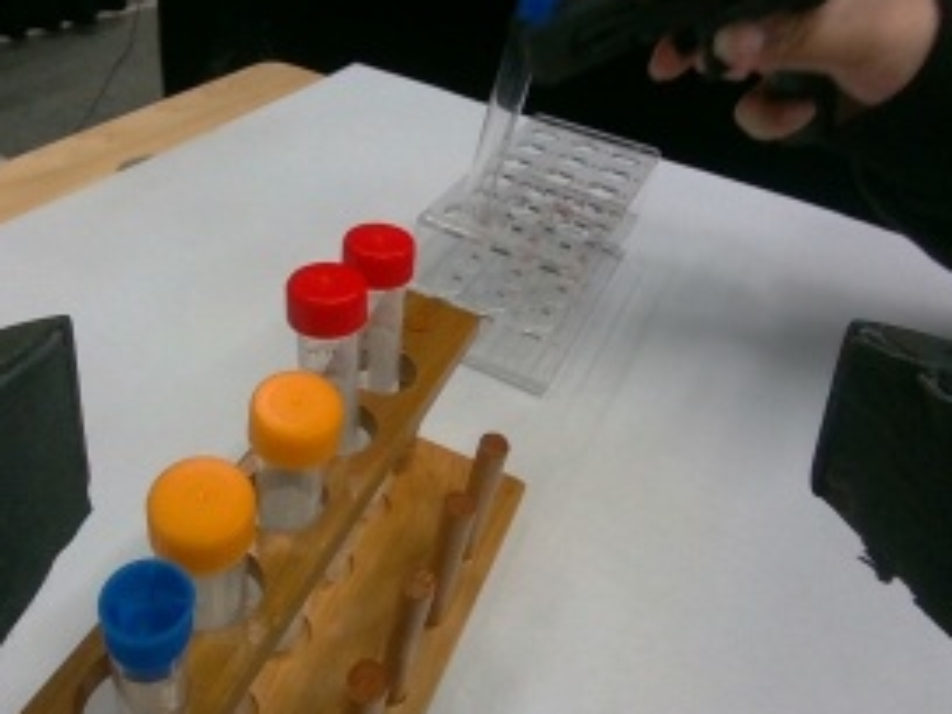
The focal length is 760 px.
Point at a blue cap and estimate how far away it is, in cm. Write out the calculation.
Location: (148, 593)
Edge pixels: (147, 558), (147, 677)
Span in the image = 677 - 558 = 119 px
Real span ~ 2.0 cm
Distance from the camera = focal length * real span / span in the image = 760 * 2.0 / 119 = 12.8 cm
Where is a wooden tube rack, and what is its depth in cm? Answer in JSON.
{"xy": [390, 523], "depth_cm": 28.2}
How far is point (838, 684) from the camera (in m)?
0.264
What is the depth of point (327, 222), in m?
0.477
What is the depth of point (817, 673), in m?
0.266
